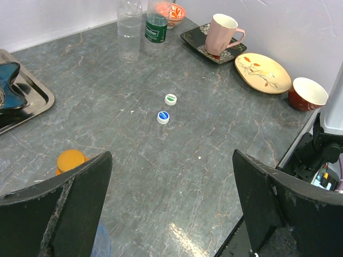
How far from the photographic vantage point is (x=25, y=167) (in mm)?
403

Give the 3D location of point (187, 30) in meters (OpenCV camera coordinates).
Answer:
(0.049, -0.384, 0.809)

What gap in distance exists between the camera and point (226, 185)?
46.9cm

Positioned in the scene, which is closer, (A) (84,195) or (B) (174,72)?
(A) (84,195)

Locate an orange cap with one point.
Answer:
(70, 159)

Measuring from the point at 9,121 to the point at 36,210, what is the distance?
48.8 centimetres

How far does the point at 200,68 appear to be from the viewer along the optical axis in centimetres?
69.0

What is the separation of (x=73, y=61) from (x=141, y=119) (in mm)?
272

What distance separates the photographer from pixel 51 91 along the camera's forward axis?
516mm

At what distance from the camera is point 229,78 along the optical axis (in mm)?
689

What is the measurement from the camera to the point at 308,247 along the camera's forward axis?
0.227ft

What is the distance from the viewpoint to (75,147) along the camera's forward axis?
447mm

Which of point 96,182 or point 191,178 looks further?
point 191,178

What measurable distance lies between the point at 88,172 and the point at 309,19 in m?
0.786

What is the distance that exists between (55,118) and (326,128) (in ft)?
1.941

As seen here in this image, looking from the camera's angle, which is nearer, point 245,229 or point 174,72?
point 245,229

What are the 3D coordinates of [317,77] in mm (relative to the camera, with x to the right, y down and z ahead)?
(484, -178, 703)

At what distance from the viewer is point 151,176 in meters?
0.446
